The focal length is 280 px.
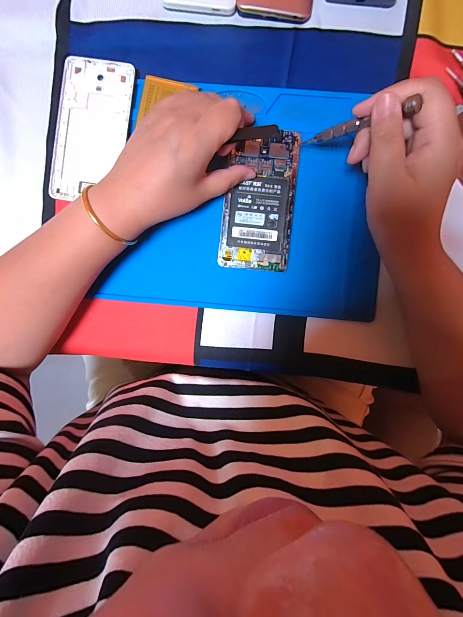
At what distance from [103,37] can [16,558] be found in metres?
0.417

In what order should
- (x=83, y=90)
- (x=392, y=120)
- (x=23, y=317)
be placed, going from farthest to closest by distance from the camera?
(x=83, y=90)
(x=23, y=317)
(x=392, y=120)

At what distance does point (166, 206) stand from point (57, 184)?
0.135 m

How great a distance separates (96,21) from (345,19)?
253 millimetres

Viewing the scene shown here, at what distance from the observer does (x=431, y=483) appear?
0.238m

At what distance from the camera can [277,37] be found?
254mm

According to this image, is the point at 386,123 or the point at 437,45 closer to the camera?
the point at 386,123

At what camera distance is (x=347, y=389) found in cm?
50.3

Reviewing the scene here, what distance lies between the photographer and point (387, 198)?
20.5 centimetres

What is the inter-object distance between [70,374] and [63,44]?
45.1cm

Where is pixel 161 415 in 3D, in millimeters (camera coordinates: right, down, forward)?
(-66, 95, 265)

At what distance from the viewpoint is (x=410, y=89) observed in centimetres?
18.2

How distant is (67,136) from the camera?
25.8cm

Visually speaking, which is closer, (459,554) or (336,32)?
(459,554)

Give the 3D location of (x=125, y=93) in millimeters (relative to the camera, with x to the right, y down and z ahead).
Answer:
(-108, -218, 252)

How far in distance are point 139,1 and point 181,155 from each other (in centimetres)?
20.3

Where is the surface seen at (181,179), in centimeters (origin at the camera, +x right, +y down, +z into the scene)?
(-4.1, -10.7, 21.4)

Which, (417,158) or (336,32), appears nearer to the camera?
(417,158)

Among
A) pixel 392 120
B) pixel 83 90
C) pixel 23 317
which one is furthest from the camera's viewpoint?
pixel 83 90

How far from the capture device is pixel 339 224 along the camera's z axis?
281mm

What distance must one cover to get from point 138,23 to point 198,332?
324 millimetres

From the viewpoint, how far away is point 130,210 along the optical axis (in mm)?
218

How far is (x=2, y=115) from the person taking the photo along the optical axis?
25.5 cm
